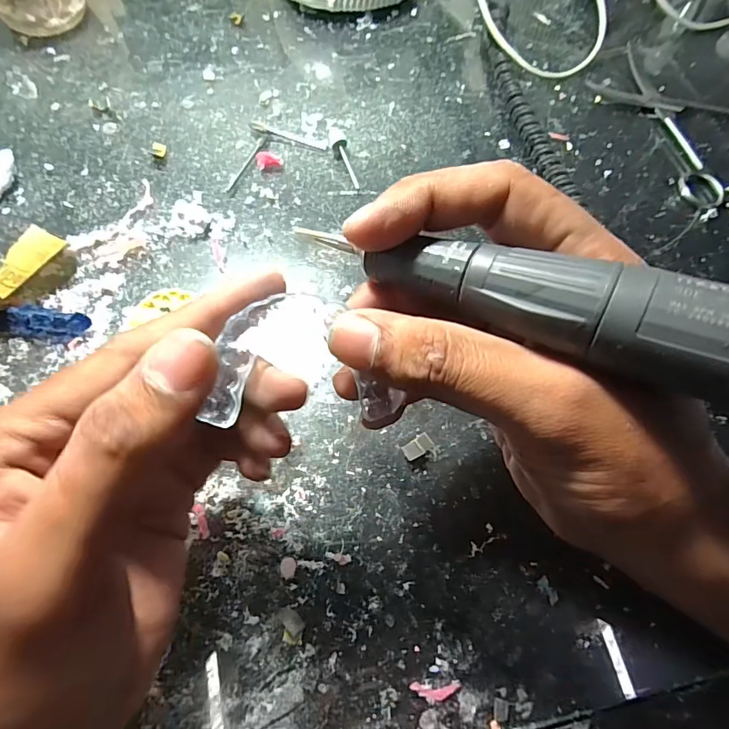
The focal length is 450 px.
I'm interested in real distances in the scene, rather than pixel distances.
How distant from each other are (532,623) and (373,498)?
89 mm

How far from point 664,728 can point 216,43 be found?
0.47 m

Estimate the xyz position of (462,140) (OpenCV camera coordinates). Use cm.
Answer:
(6.5, -14.6, 31.2)

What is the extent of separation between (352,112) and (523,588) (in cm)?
30.3

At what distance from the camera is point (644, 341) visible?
10.7 centimetres

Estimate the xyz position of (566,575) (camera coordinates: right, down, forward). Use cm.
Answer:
(9.3, 9.7, 20.1)

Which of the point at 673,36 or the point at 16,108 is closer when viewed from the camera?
the point at 16,108

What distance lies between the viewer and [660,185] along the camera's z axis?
300 millimetres

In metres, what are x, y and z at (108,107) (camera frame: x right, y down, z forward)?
(-0.165, -0.164, 0.306)

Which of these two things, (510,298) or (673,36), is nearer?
(510,298)

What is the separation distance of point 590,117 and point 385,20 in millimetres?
165

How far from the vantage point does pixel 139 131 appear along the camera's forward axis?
299 millimetres

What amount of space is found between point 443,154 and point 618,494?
25.3 centimetres

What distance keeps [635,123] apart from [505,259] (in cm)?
27.9

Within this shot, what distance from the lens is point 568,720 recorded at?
179mm

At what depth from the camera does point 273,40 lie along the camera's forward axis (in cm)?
34.0

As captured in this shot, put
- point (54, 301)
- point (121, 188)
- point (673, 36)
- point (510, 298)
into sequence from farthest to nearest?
point (673, 36), point (121, 188), point (54, 301), point (510, 298)

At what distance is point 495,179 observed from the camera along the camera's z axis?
0.13 metres

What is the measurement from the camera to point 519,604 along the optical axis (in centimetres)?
19.6

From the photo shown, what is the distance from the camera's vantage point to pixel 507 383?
11.8 cm

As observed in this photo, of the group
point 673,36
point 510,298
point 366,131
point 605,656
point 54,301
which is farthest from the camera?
point 673,36

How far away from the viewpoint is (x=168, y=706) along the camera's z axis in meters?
0.17

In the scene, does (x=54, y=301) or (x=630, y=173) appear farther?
(x=630, y=173)
